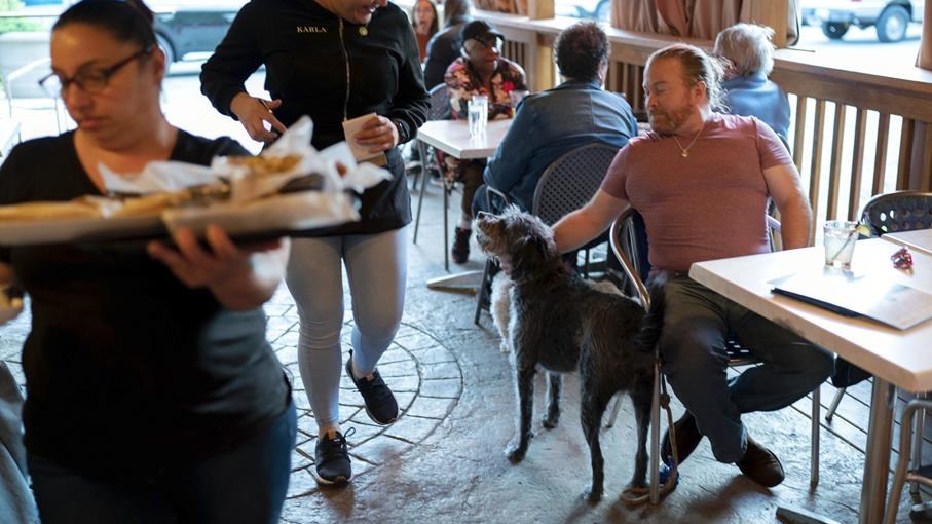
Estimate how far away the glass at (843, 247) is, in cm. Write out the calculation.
Opposite edges: (841, 221), (841, 268)
Physical span ≈ 12.1 cm
Span in pixels = 268 - 221 = 47 px
Focal length ≈ 1020 px
Depth = focal length × physical span / span in pixels = 1020 × 12.1 / 47 = 262.6 cm
